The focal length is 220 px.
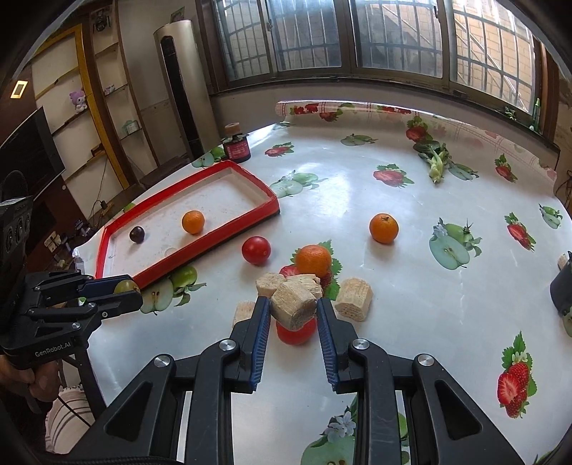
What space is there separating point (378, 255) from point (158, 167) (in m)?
1.86

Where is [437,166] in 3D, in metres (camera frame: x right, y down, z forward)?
(0.270, -0.148, 0.324)

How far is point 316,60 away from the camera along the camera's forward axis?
121.0 centimetres

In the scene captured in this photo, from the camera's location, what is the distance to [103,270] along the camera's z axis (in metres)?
0.26

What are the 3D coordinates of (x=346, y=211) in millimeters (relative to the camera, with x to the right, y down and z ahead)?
(75, -48, 295)

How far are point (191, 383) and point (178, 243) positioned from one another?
0.27 meters

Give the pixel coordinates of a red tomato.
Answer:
(297, 333)

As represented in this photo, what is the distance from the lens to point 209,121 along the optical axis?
1.72 meters

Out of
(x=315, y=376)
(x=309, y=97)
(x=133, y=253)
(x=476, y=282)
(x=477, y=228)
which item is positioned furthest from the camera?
(x=309, y=97)

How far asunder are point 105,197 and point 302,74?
2052 mm

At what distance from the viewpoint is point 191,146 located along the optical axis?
176.9cm

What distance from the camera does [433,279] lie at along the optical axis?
0.20m

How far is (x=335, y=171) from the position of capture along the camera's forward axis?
37.7 cm

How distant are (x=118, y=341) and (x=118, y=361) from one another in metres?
0.03

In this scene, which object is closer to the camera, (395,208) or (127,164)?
(395,208)

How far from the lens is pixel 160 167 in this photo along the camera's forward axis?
148.6 cm

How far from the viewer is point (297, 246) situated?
0.26 meters

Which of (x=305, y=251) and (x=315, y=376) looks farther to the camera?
(x=305, y=251)

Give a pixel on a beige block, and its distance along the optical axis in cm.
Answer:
(293,305), 11.6 cm
